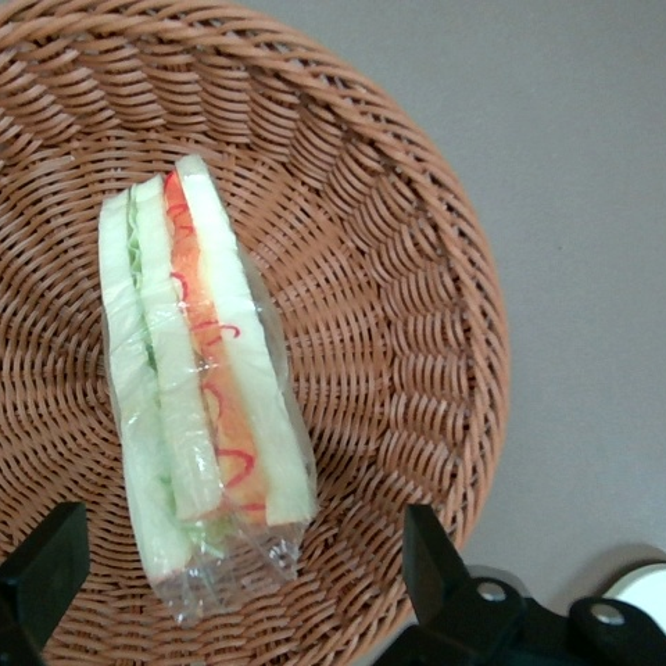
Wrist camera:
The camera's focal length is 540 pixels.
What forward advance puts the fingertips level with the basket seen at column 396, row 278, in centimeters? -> 8.7 cm.
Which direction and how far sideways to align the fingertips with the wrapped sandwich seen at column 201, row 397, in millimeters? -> Probably 13 mm to the left.
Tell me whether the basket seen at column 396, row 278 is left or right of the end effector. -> Right, I think.
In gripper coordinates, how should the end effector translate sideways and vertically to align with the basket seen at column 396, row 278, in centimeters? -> The gripper should go 6.0 cm to the right and 6.6 cm up.
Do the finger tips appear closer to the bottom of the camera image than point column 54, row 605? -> No.
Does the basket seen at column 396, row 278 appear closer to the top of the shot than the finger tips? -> Yes.
